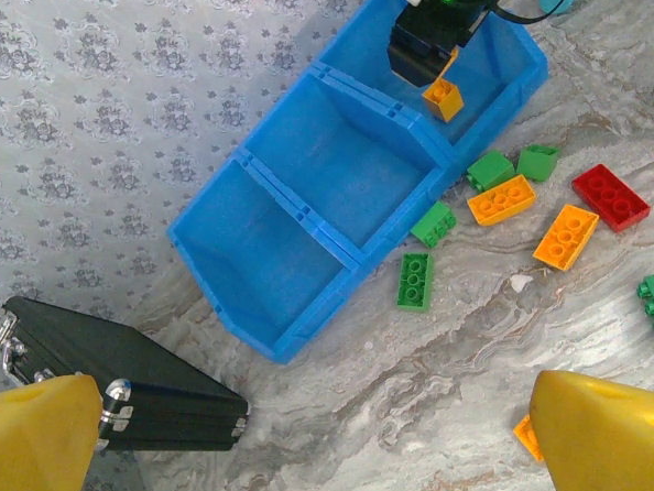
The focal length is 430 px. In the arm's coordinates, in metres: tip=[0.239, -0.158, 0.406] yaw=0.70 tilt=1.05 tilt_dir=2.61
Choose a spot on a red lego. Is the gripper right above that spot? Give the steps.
Red lego: at (599, 187)
Spot straight below the gripper: (532, 458)
Offset right in the image ≈ 0.117 m
Offset up in the image ≈ 0.236 m
Image right, in the arm's axes = (cos(yaw), sin(yaw)) = (cos(0.70), sin(0.70)) = (0.765, 0.644)
Image up, in the arm's axes = (-sin(yaw), cos(yaw)) = (-0.644, 0.765)
Move = offset right · image right + offset up · image up = 0.117 · (0.765, 0.644) + 0.236 · (-0.644, 0.765) = (-0.062, 0.256) m
Target = tip + move = (0.239, -0.158) + (-0.062, 0.256) = (0.177, 0.098) m
Length of the move = √((-0.062)² + 0.256²) = 0.263 m
Lined up (within 0.02 m)? 0.263 ≥ 0.02, so no
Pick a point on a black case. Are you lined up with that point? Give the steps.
Black case: at (163, 405)
Spot straight below the gripper: (532, 458)
Offset right in the image ≈ -0.308 m
Offset up in the image ≈ 0.045 m
Image right, in the arm's axes = (cos(yaw), sin(yaw)) = (cos(0.70), sin(0.70)) = (0.765, 0.644)
Image up, in the arm's axes = (-sin(yaw), cos(yaw)) = (-0.644, 0.765)
Move = offset right · image right + offset up · image up = -0.308 · (0.765, 0.644) + 0.045 · (-0.644, 0.765) = (-0.265, -0.164) m
Target = tip + move = (0.239, -0.158) + (-0.265, -0.164) = (-0.026, -0.322) m
Length of the move = √((-0.265)² + (-0.164)²) = 0.312 m
Lined up (within 0.02 m)? 0.312 ≥ 0.02, so no
